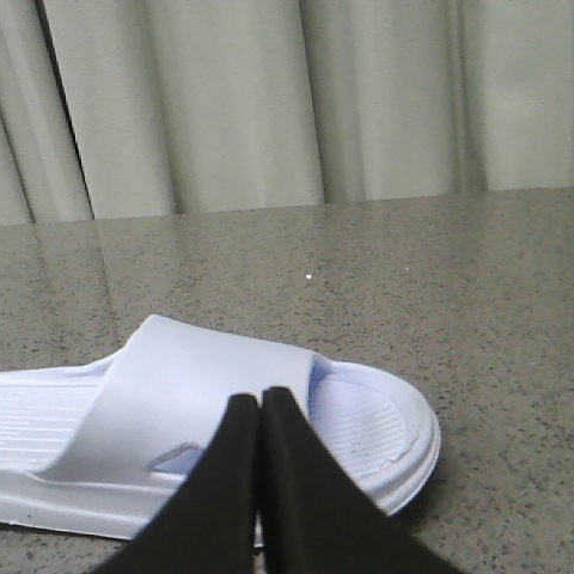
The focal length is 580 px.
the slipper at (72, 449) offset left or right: 67 millimetres to the left
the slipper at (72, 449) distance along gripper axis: 76 millimetres
